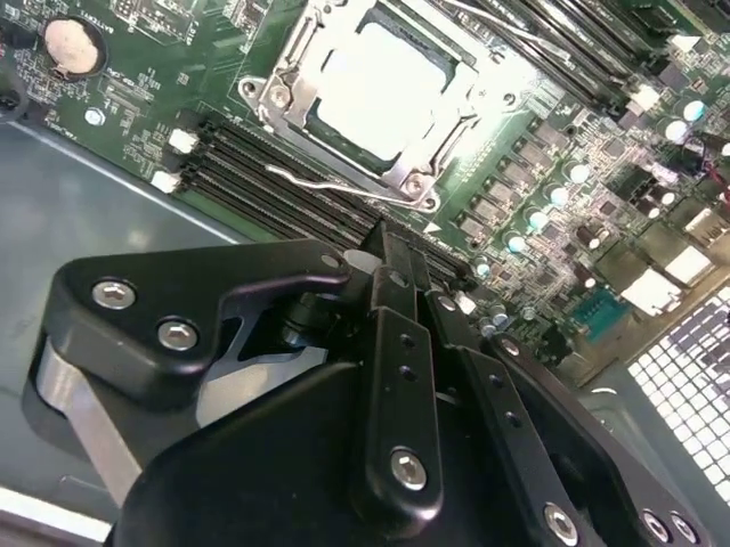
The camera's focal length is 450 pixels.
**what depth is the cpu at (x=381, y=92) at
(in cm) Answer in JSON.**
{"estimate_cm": 18.4}

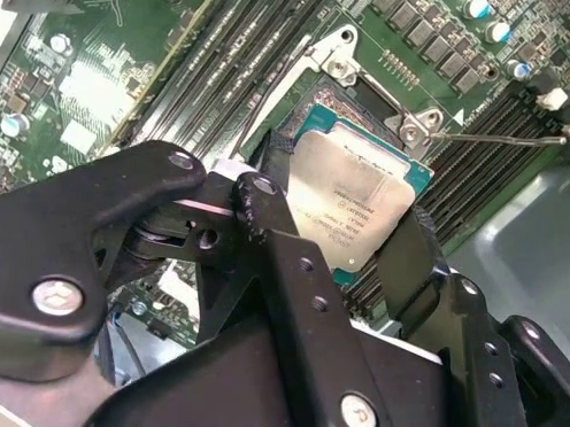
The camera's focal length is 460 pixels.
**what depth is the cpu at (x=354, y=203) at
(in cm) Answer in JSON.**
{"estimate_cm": 14.9}

